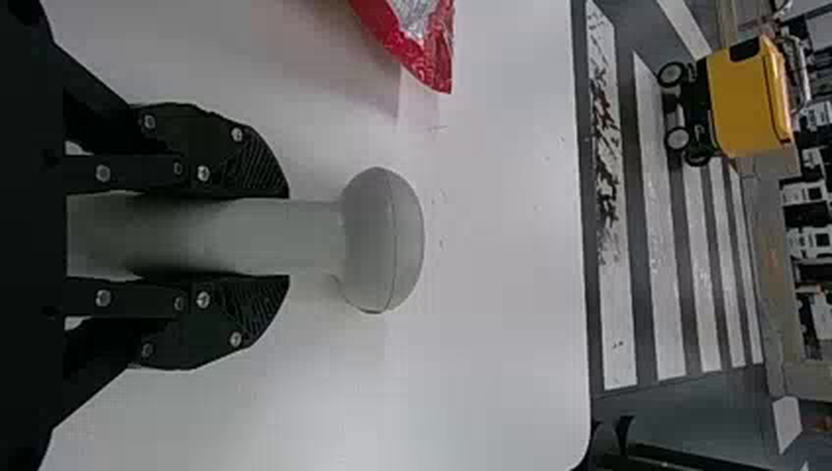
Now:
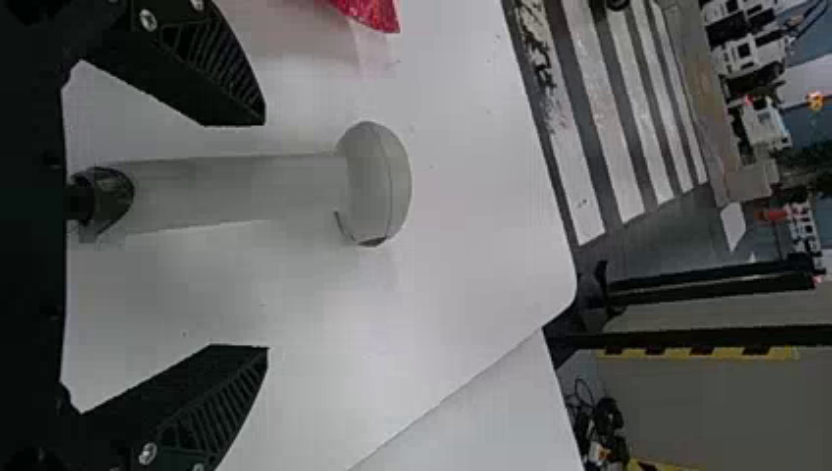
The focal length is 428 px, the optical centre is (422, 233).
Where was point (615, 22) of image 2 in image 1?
[689, 176]
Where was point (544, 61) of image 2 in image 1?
[610, 193]
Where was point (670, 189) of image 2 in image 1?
[718, 359]
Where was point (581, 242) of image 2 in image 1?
[608, 387]
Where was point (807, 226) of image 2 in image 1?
out of view
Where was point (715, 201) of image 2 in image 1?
[767, 387]
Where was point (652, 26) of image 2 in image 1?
[727, 190]
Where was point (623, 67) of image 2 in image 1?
[689, 221]
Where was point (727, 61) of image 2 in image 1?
[802, 245]
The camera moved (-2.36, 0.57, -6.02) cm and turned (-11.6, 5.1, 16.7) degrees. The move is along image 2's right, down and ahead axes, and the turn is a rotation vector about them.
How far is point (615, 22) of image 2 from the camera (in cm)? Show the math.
Match in image 1: (689, 176)
Lens distortion: small
Without the rotation = (689, 176) rotated by (11.6, -5.1, -16.7) degrees = (614, 18)
Parallax in y = 18 - 22 = -4 px, too small to triangulate
Depth by eye ≈ 357.9 cm
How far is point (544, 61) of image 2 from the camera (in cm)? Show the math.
Match in image 1: (610, 193)
Lens distortion: small
Without the rotation = (610, 193) rotated by (11.6, -5.1, -16.7) degrees = (543, 58)
Parallax in y = 58 - 61 = -3 px, too small to triangulate
Depth by eye ≈ 241.1 cm
